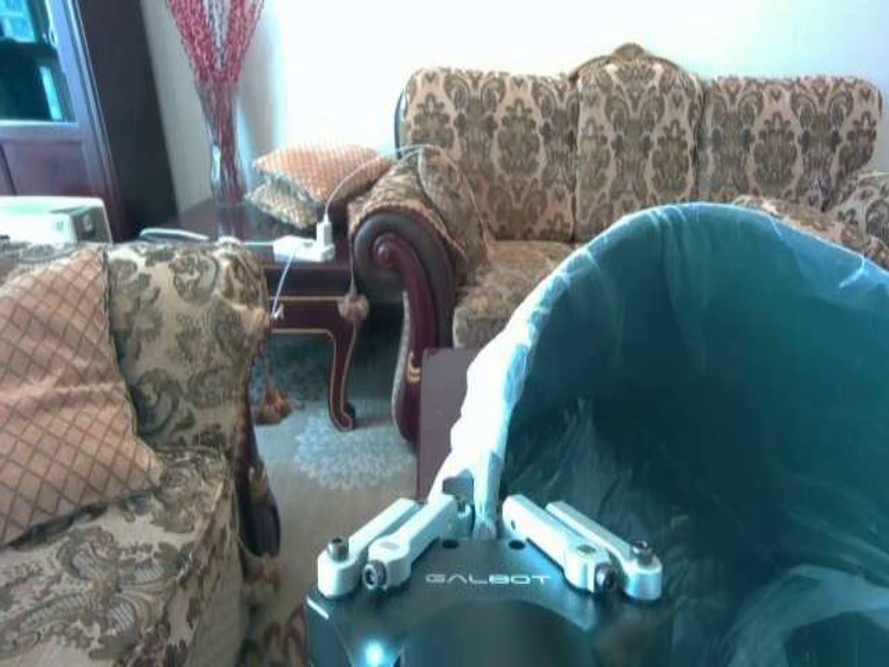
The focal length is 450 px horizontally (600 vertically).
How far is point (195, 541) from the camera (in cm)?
70.9
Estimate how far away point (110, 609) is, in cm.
59.5
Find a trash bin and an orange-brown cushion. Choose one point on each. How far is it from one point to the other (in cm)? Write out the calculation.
Trash bin: at (686, 388), depth ≈ 23.1 cm
Orange-brown cushion: at (72, 452), depth ≈ 70.3 cm
Offset in the image plane ≈ 72.7 cm
Depth offset = 70.3 − 23.1 = 47.2 cm
Distance = √(offset in the image plane² + depth offset²) = √(72.7² + 47.2²) = 86.7 cm
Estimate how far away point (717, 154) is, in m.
1.89
